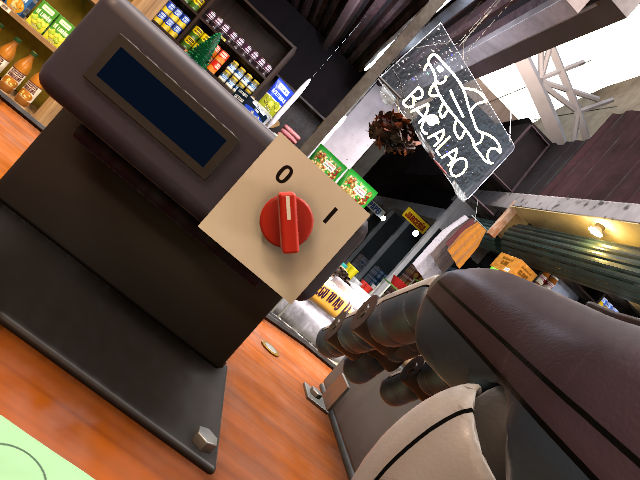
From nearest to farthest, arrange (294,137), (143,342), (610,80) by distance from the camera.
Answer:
(143,342) < (294,137) < (610,80)

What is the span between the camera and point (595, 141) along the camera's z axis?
6232 mm

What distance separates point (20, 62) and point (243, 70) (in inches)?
119.82

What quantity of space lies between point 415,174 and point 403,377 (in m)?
10.68

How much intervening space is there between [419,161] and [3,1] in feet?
30.62

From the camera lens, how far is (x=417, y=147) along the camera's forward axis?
14.98 m

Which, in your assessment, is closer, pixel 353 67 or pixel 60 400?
pixel 60 400

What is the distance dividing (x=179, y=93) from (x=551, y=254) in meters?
5.74

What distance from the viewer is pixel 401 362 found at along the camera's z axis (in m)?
0.18

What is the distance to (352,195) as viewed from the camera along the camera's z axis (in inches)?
106.61

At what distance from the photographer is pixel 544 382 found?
66mm

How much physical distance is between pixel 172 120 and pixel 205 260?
0.429 ft

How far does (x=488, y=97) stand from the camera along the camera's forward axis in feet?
39.24

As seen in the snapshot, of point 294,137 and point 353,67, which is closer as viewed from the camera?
point 294,137

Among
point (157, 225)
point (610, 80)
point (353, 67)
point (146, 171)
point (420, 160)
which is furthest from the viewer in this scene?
point (610, 80)

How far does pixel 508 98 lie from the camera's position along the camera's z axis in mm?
16738

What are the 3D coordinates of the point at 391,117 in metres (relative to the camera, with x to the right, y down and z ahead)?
(0.385, -0.659, 2.752)

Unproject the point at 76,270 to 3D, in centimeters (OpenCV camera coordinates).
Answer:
(-18.0, 2.3, 37.9)

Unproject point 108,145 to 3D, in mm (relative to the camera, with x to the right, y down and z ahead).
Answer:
(-141, -63, 340)

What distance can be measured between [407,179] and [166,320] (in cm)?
1145.5

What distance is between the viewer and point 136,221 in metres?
0.39

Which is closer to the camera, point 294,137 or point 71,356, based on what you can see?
point 71,356

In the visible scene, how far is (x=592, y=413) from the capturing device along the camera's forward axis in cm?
5.8
